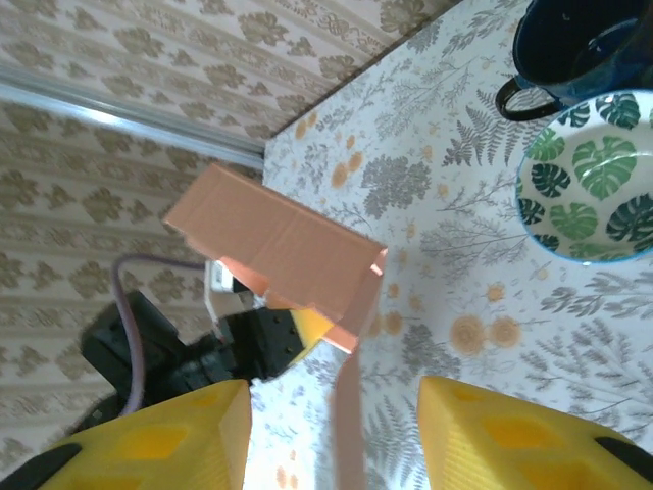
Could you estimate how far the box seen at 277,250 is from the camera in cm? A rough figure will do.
18cm
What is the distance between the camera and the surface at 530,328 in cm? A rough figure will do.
35cm
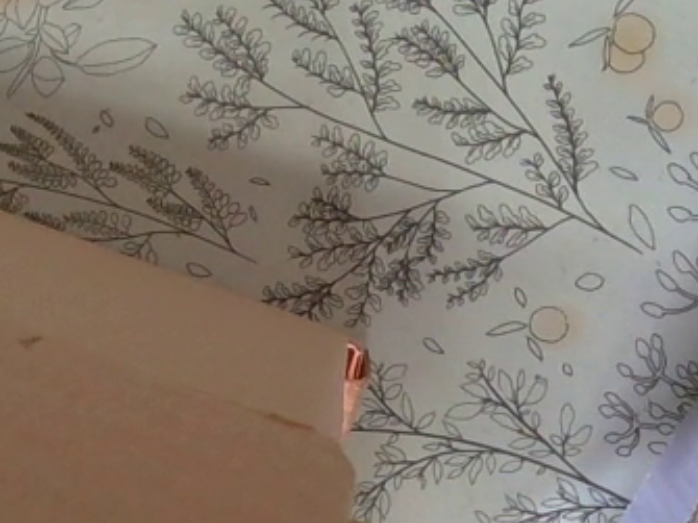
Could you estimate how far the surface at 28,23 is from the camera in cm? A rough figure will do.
20cm
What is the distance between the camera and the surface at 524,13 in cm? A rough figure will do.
19cm
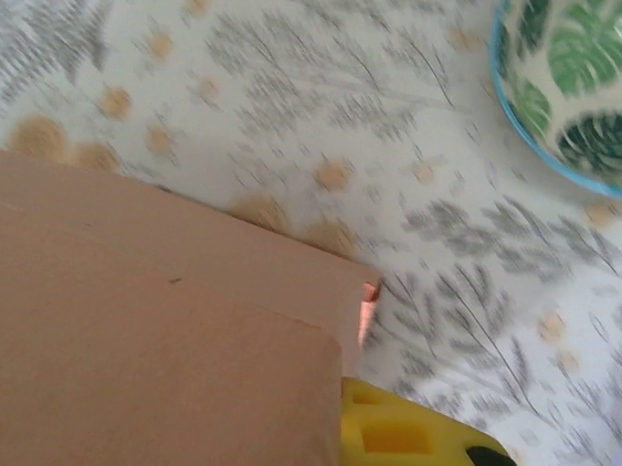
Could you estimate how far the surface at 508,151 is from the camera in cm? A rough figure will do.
22cm
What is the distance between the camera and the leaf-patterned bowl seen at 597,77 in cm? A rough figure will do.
21cm
